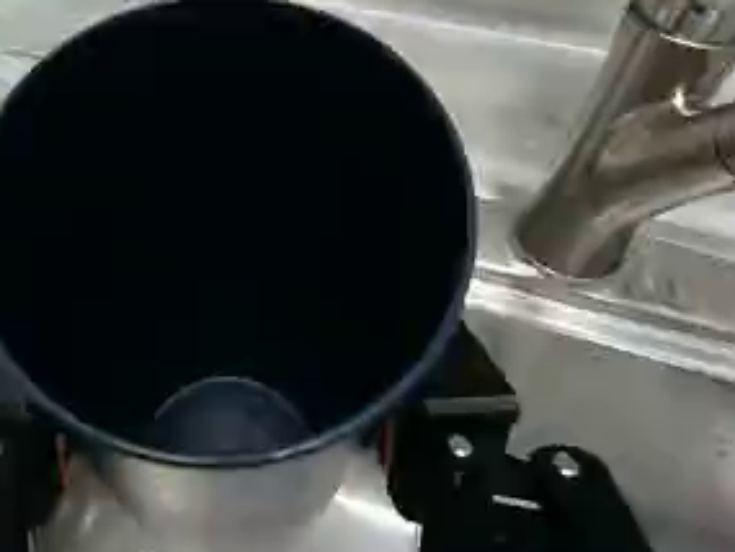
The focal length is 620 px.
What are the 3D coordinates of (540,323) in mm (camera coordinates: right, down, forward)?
(92, 24, 376)

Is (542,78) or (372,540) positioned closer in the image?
(542,78)

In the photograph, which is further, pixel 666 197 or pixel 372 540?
pixel 372 540

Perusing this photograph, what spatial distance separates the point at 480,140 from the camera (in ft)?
1.456

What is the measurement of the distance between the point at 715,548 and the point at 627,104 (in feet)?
1.033

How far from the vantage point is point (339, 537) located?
0.485 metres

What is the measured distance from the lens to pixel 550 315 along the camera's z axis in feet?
1.236

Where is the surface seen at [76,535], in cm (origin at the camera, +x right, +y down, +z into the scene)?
(-20.1, 18.1, 42.2)

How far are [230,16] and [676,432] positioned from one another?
37.4 cm

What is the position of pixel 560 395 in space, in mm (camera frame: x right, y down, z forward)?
(108, 67, 406)

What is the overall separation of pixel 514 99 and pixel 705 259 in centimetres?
14.2

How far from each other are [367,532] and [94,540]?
7.74 inches

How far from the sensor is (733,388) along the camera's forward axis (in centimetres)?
37.8

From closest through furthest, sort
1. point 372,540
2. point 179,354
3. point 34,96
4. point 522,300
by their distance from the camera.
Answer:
point 34,96
point 179,354
point 522,300
point 372,540

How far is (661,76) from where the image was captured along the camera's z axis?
0.286 m

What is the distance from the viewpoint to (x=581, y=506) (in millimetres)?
129

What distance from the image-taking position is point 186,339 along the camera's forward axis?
19.3 centimetres

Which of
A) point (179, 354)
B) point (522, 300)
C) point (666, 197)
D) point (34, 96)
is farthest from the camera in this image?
point (522, 300)

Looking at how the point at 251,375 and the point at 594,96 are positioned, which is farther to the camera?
the point at 594,96

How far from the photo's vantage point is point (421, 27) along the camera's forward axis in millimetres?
393

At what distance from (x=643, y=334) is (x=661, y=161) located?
12.4 centimetres

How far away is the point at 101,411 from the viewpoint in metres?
0.164

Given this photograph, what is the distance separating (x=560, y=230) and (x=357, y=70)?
0.259m
